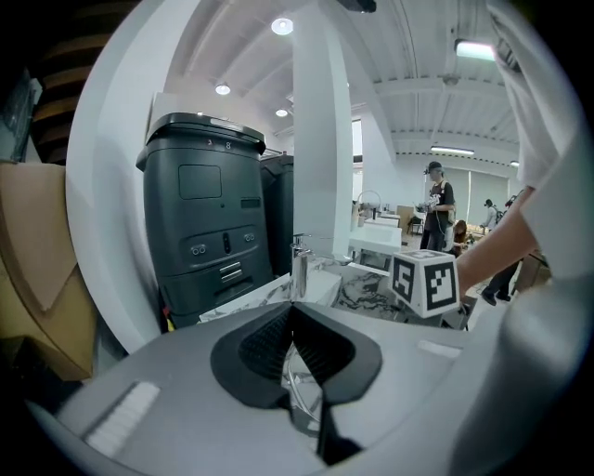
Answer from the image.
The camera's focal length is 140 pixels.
true distance pixel <322, 240> to pixel <200, 271> (mm)	534
range to pixel <322, 240> (mm)	643
pixel <407, 129> ↔ pixel <342, 291> distance (mm)	4297
pixel <210, 214> distance from lens (mm)	480
